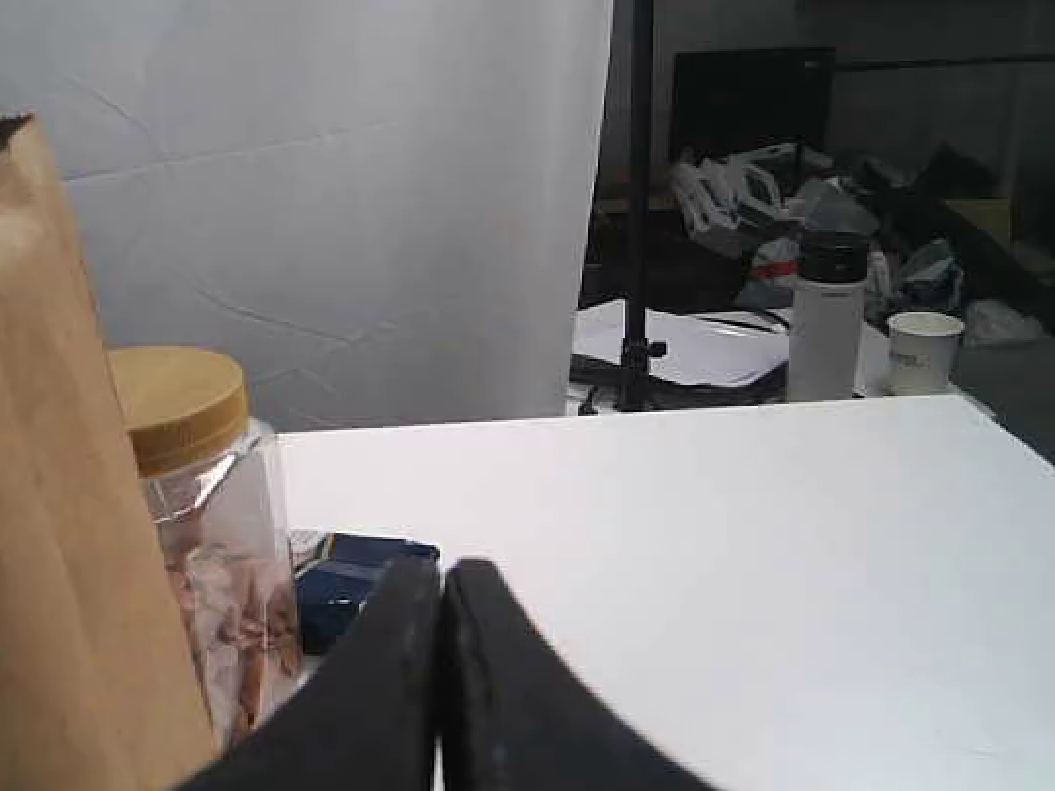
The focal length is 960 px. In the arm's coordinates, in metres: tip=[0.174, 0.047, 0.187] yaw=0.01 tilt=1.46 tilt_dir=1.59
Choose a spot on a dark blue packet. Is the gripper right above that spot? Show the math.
Dark blue packet: pixel (346, 586)
Spot straight below the gripper: below the picture
Gap right in the picture ≈ -0.049 m
Gap up in the picture ≈ 0.287 m
Picture right, in the arm's axes = (cos(yaw), sin(yaw)) = (cos(0.01), sin(0.01)) = (1.000, 0.010)
Picture up, in the arm's axes = (-sin(yaw), cos(yaw)) = (-0.010, 1.000)
Move = gap right × picture right + gap up × picture up = -0.049 × (1.000, 0.010) + 0.287 × (-0.010, 1.000) = (-0.052, 0.287) m
Target = tip + move = (0.174, 0.047) + (-0.052, 0.287) = (0.122, 0.334) m
Distance to move = √((-0.052)² + 0.287²) = 0.292 m
Lined up (within 0.02 m)? 0.292 ≥ 0.02, so no
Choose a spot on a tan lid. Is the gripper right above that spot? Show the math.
Tan lid: pixel (180, 403)
Spot straight below the gripper: below the picture
Gap right in the picture ≈ -0.093 m
Gap up in the picture ≈ 0.221 m
Picture right, in the arm's axes = (cos(yaw), sin(yaw)) = (cos(0.01), sin(0.01)) = (1.000, 0.010)
Picture up, in the arm's axes = (-sin(yaw), cos(yaw)) = (-0.010, 1.000)
Move = gap right × picture right + gap up × picture up = -0.093 × (1.000, 0.010) + 0.221 × (-0.010, 1.000) = (-0.095, 0.220) m
Target = tip + move = (0.174, 0.047) + (-0.095, 0.220) = (0.079, 0.267) m
Distance to move = √((-0.095)² + 0.220²) = 0.240 m
Lined up (within 0.02 m)? 0.240 ≥ 0.02, so no
